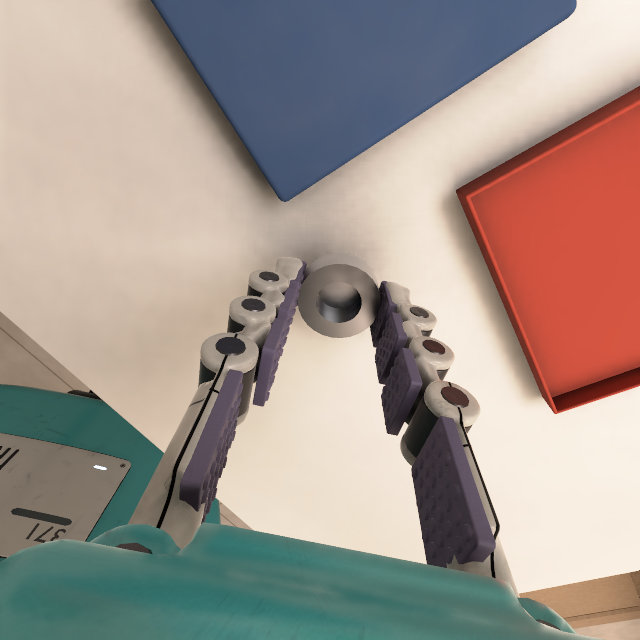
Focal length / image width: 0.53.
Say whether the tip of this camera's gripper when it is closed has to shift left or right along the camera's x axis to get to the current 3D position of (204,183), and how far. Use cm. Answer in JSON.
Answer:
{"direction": "left", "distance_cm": 6.3}

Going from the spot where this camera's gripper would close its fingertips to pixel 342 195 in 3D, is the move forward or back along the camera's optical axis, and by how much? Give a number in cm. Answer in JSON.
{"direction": "forward", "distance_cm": 2.0}

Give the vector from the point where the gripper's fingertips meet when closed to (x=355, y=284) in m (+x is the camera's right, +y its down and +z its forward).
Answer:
(0.007, -0.011, 0.000)

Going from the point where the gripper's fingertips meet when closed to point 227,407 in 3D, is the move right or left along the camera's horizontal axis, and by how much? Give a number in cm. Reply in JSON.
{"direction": "left", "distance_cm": 2.7}

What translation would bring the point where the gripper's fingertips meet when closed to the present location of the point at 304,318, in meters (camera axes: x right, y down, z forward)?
(-0.014, 0.003, 0.009)

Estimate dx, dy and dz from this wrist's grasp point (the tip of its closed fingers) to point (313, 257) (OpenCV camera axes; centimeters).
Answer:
(-1.1, -2.9, 3.6)

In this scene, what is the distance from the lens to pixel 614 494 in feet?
0.860

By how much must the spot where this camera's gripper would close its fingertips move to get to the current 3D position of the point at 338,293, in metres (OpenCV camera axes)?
(0.001, -0.009, 0.018)

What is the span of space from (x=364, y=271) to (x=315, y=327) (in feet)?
0.112

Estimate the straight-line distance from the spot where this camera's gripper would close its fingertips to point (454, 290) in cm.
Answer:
7.7

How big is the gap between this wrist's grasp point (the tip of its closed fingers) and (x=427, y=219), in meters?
0.068

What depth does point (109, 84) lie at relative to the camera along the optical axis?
0.153 m

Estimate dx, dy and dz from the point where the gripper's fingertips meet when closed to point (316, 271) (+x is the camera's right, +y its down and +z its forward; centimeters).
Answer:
(-0.9, -1.7, -0.2)

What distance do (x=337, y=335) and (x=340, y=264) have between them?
0.034 m

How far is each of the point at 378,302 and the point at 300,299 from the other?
0.034 metres

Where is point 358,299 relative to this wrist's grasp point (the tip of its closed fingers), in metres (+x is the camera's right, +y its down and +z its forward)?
(0.011, -0.006, 0.016)

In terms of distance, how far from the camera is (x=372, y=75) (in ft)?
0.417

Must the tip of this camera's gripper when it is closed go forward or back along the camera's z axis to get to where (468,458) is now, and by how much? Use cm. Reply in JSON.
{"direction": "back", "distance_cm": 6.9}

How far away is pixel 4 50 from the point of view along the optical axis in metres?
0.149

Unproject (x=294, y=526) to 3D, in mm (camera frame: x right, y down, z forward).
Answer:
(-22, 180, 308)
